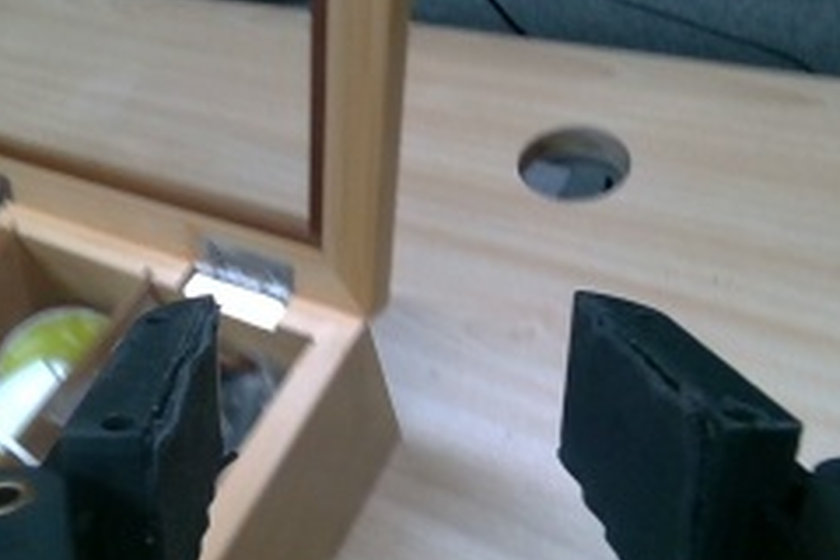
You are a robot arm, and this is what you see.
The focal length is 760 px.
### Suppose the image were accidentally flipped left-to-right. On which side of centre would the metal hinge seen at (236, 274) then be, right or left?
right

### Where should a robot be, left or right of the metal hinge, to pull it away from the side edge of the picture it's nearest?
right

